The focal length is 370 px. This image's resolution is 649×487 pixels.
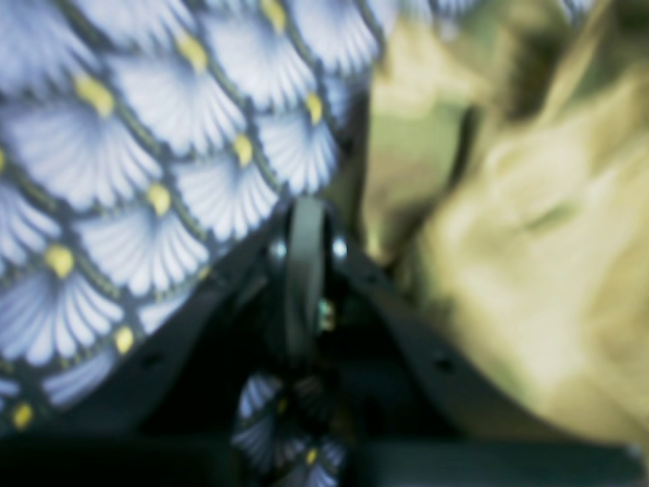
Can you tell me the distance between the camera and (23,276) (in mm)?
82

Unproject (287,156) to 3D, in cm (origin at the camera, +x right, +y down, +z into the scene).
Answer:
(-1.2, -2.7, 11.4)

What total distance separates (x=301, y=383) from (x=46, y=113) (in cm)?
10.5

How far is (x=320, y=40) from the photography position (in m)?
0.114

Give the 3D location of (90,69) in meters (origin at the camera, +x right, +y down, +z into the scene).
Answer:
(-0.055, -0.041, 0.083)

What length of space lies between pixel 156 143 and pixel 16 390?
0.232ft

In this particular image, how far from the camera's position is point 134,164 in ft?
0.299

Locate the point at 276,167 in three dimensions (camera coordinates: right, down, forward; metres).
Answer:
(-0.015, -0.023, 0.112)

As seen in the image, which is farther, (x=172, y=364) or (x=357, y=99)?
(x=357, y=99)

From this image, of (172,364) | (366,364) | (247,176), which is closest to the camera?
(172,364)

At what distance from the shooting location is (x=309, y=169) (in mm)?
119

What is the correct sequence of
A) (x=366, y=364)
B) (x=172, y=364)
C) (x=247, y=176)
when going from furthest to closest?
(x=247, y=176)
(x=366, y=364)
(x=172, y=364)

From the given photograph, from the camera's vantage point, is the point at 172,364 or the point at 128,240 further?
the point at 128,240

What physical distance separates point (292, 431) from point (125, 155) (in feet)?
0.345

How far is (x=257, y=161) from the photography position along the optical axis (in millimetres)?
109

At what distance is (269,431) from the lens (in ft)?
0.409

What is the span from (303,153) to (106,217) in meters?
0.060

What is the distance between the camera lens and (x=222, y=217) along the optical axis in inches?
4.16

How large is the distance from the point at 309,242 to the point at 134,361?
5.6 centimetres

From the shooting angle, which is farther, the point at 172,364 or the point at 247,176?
the point at 247,176

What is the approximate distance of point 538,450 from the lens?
43mm

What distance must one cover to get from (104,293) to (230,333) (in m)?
0.039

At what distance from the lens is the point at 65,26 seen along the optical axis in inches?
3.12
